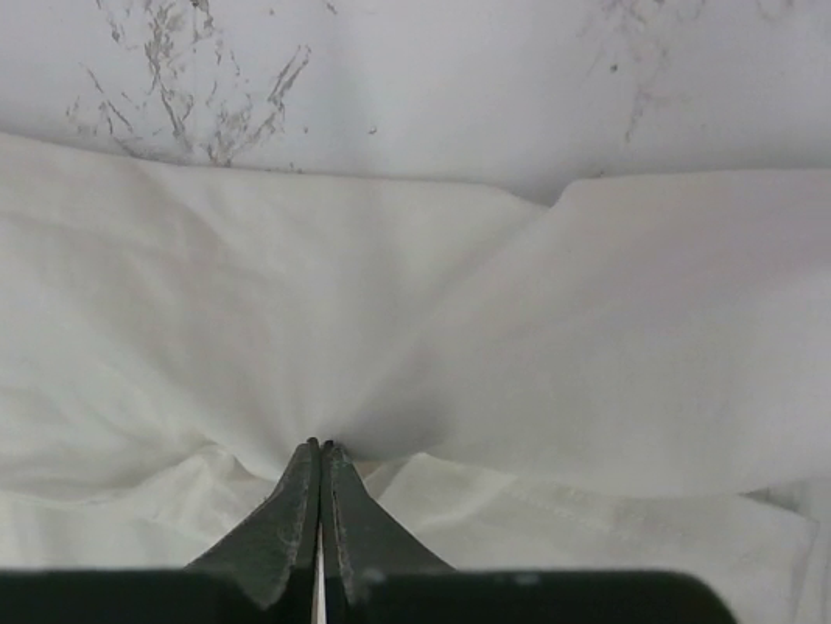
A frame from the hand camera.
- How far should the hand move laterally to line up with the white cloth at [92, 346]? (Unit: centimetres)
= left 6.9
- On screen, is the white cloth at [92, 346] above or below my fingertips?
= above
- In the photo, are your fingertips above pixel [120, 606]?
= yes
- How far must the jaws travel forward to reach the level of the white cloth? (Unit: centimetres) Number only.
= 4.4
